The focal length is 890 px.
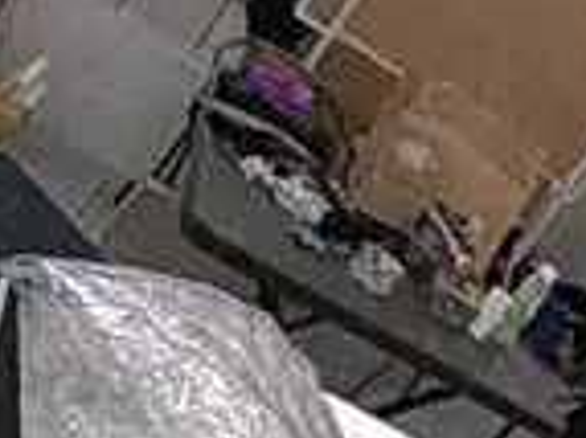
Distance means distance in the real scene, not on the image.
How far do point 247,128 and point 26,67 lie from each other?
160.8 centimetres

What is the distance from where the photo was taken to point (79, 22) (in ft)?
10.69

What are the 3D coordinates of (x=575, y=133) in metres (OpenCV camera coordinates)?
(1.220, -0.378, 3.736)

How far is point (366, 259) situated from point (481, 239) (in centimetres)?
46.8

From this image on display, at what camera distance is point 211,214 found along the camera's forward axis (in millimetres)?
1420

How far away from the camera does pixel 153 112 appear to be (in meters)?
3.31

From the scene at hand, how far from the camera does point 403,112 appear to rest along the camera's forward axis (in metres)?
1.91

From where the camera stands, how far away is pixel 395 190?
6.366ft

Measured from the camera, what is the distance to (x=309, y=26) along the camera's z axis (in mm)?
3740

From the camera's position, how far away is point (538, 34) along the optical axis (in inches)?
140.82

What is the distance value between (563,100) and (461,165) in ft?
6.39

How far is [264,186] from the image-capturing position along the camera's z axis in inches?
66.52

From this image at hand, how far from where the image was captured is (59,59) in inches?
128.62

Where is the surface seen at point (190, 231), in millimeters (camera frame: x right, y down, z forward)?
(-145, 20, 1386)

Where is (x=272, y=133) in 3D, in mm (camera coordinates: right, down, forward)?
(-33, -172, 1856)
